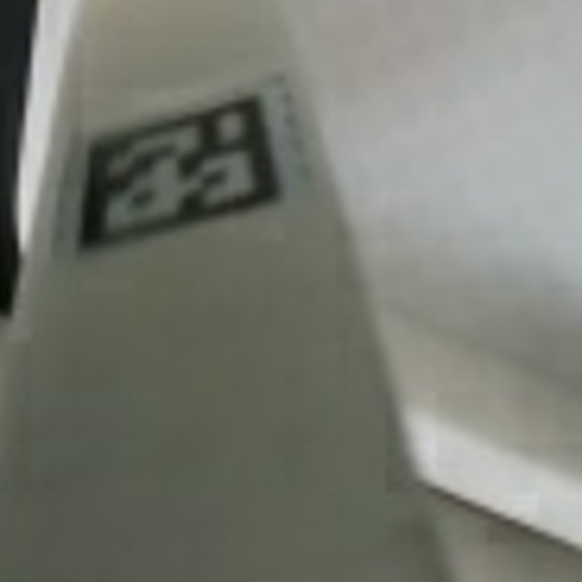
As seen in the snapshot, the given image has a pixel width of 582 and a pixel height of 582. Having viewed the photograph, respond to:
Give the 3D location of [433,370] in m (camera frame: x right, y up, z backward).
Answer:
(0.026, -0.008, -0.195)

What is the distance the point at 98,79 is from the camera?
0.399 ft

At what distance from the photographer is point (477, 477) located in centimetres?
19.1

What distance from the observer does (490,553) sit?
0.205 m

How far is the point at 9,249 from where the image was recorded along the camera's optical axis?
19.2 centimetres

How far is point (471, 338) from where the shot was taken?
0.666 feet

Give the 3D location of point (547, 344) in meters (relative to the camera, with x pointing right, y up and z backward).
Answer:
(0.049, -0.006, -0.205)

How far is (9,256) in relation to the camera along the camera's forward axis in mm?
192

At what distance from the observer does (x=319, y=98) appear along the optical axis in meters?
0.189

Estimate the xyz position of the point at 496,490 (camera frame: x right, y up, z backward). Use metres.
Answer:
(0.037, -0.020, -0.191)

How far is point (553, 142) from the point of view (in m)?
0.196

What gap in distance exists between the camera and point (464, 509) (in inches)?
8.21
